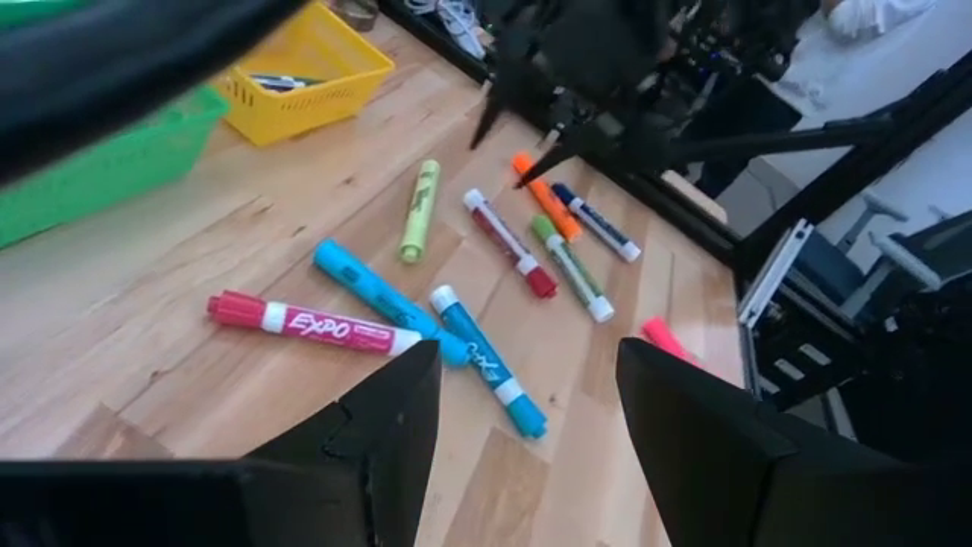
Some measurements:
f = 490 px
How far back from the lens is the pale green marker seen at (x=422, y=198)?
Estimated at 0.403 m.
Along the viewing direction, how far away is the red marker seen at (x=541, y=283)?
Looks like 0.417 m.
For alignment with the pale green marker seen at (x=422, y=198), what lateral step should the arm take?
0.065 m left, approximately.
Say whether the red marker seen at (x=541, y=283) is left of the gripper. Reply YES or NO.
NO
